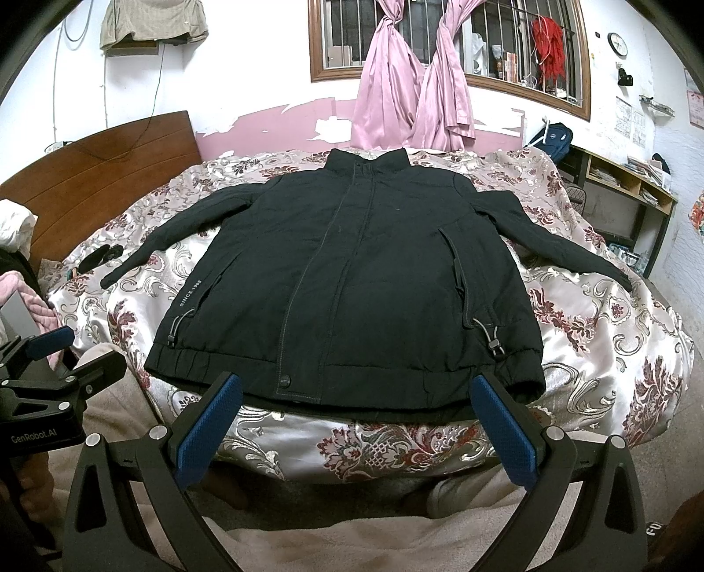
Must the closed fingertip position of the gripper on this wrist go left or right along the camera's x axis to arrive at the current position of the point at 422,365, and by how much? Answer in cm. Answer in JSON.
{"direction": "right", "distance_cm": 5.8}

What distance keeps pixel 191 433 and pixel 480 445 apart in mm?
268

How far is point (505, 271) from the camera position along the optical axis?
0.294m

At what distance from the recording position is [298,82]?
120.7cm

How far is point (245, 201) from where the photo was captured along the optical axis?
0.487 metres

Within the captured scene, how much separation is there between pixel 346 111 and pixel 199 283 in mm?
1467

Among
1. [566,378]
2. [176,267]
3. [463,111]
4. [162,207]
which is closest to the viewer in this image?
[566,378]

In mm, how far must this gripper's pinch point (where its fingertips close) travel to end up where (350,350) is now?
111

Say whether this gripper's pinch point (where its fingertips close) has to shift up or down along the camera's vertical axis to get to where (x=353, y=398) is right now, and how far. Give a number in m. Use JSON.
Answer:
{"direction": "down", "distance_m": 0.047}

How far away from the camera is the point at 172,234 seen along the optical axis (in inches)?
17.30

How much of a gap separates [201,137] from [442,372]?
206.5 cm

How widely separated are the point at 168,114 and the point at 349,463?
6.365 ft

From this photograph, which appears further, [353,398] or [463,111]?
[463,111]

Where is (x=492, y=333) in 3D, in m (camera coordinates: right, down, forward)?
(0.126, 0.031, 0.226)

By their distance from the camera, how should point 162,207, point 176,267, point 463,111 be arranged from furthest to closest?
point 463,111, point 162,207, point 176,267

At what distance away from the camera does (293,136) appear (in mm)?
1439

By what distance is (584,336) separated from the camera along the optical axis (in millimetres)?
271

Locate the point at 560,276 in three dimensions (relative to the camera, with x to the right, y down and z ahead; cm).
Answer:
(38.7, -4.4, 40.2)

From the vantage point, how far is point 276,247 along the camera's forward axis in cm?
36.2

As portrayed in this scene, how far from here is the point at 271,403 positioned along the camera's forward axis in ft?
0.779

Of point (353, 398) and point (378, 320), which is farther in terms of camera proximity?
point (378, 320)

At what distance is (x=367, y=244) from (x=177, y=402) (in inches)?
11.87

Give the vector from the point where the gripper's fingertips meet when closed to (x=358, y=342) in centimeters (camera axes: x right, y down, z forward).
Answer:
(0.3, 0.2, 11.4)

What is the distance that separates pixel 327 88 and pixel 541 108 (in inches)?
52.15

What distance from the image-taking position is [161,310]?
31.3 cm

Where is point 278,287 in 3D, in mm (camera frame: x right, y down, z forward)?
(-85, -13, 297)
